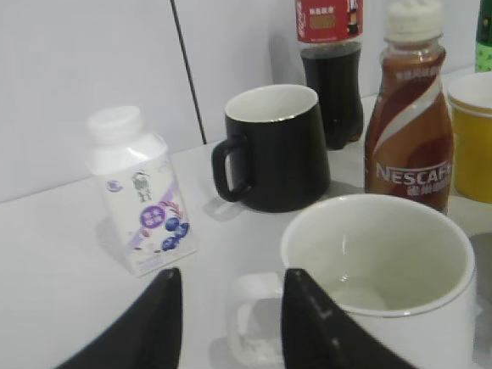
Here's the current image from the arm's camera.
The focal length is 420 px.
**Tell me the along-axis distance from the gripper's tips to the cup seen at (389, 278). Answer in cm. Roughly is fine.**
About 10 centimeters

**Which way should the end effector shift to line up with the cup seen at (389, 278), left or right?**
Right

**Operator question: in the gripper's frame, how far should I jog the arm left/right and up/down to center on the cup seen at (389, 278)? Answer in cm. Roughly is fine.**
Right by 9 centimeters and down by 5 centimeters

